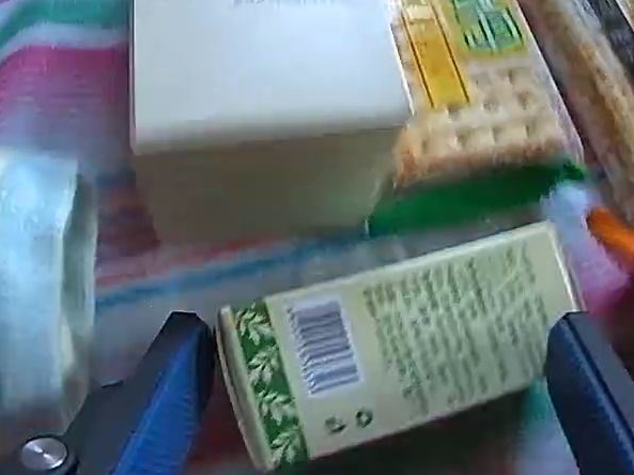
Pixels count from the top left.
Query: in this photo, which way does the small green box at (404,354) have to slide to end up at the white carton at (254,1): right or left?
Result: left
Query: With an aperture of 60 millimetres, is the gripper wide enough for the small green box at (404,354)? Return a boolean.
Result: True
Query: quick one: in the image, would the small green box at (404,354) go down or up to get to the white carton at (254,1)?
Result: up
